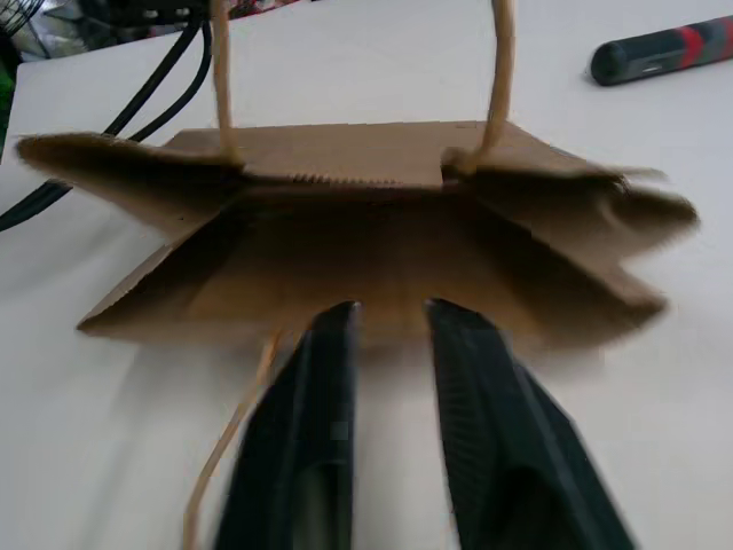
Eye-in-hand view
depth reading for pixel (x=62, y=139) (millimetres): 113
farther item, pixel (x=118, y=387) vs pixel (x=343, y=315): pixel (x=118, y=387)
camera-nearest of pixel (x=498, y=289) and pixel (x=704, y=24): pixel (x=498, y=289)
depth of pixel (x=91, y=508) (millimetres): 135
depth to pixel (x=195, y=298) (millimetres): 155
3D dist pixel (x=498, y=289) to pixel (x=118, y=387) (millimetres): 144
